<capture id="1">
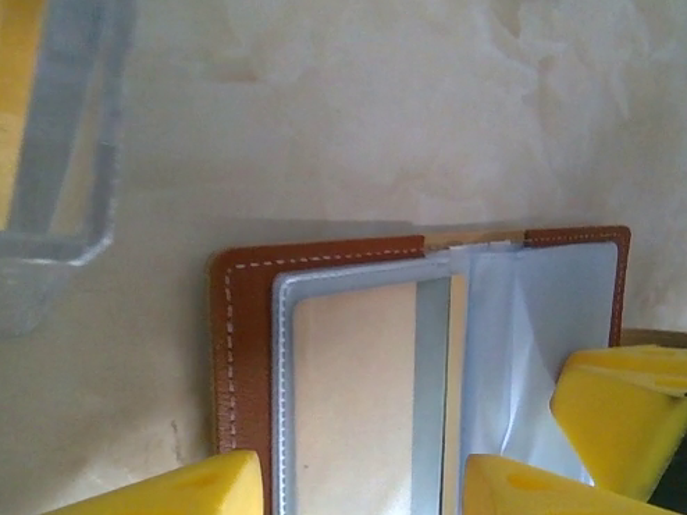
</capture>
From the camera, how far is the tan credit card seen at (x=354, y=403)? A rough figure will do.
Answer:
124 millimetres
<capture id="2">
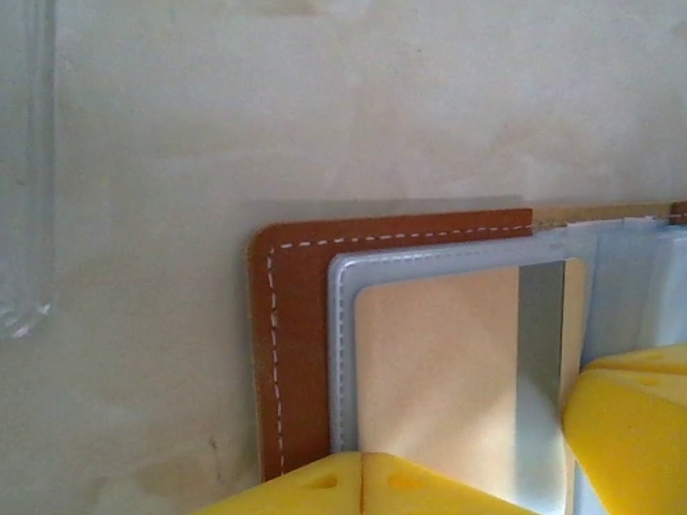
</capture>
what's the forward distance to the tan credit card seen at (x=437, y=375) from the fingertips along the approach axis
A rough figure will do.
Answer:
14 millimetres
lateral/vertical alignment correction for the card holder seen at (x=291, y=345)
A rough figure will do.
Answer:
11 millimetres to the left / 24 millimetres up
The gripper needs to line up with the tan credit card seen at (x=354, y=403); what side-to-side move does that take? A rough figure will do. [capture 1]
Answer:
2 millimetres to the left
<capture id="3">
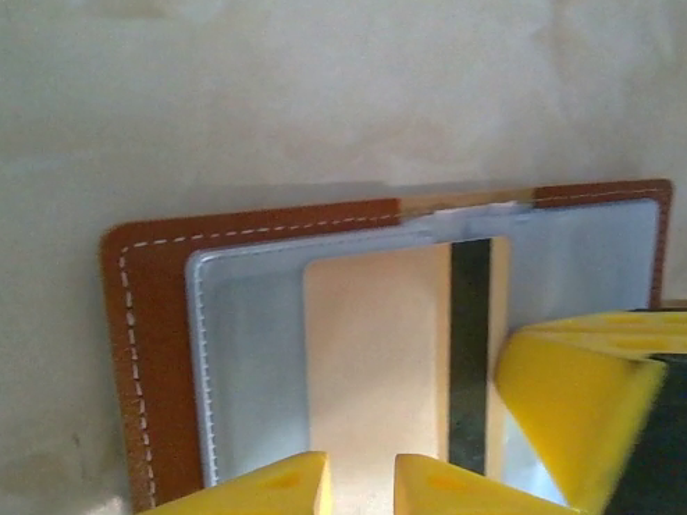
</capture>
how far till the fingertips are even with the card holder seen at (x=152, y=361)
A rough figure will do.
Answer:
6 millimetres
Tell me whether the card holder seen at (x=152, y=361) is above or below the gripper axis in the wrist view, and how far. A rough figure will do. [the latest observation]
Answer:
20 millimetres up
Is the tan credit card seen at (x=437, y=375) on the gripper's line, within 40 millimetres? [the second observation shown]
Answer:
yes
